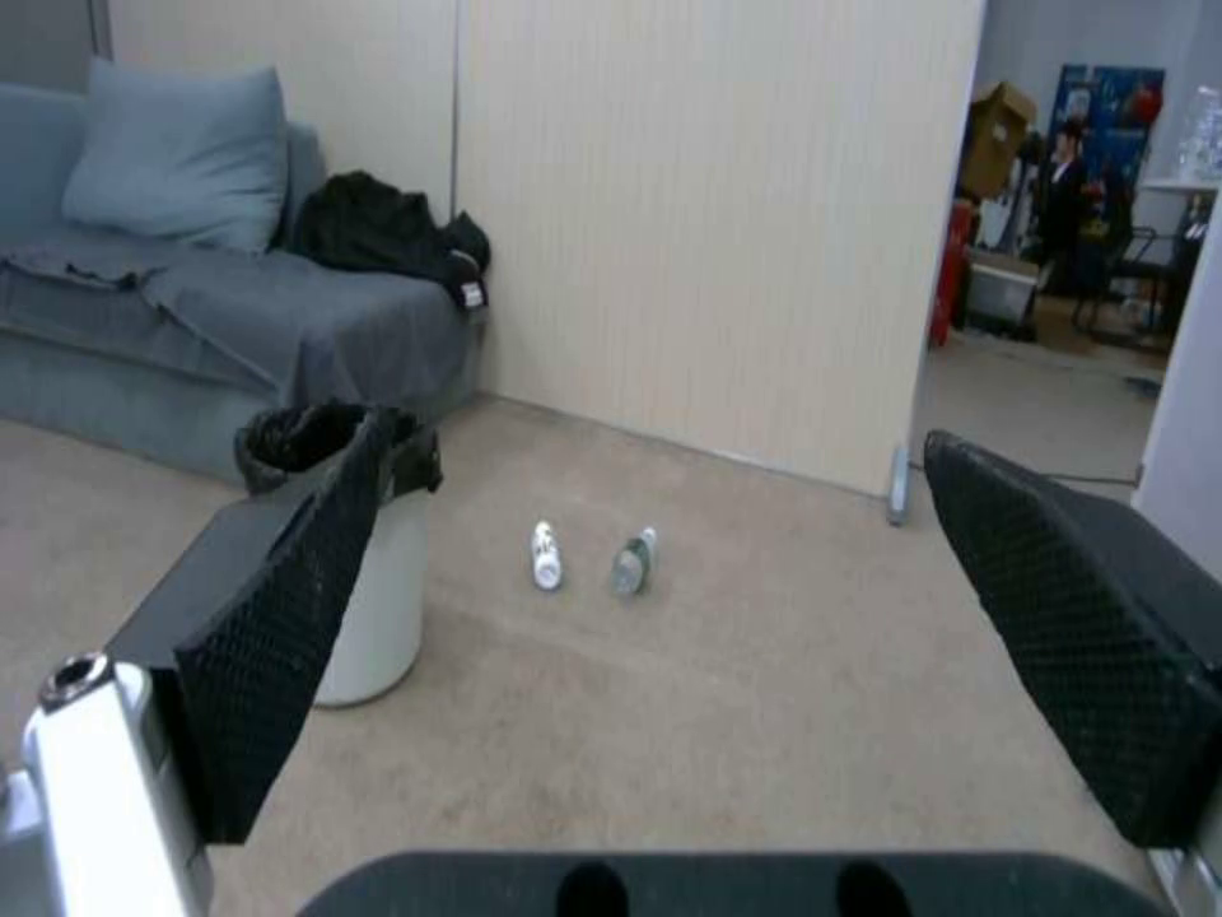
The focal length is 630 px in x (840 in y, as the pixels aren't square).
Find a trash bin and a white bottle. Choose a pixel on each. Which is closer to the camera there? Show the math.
Trash bin: pixel (281, 443), depth ≈ 86.3 cm
White bottle: pixel (545, 552), depth ≈ 112.4 cm
Compare the depths: 86.3 < 112.4
Answer: trash bin
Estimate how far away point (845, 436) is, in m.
1.62
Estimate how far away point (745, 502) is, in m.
1.52
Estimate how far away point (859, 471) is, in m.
1.63
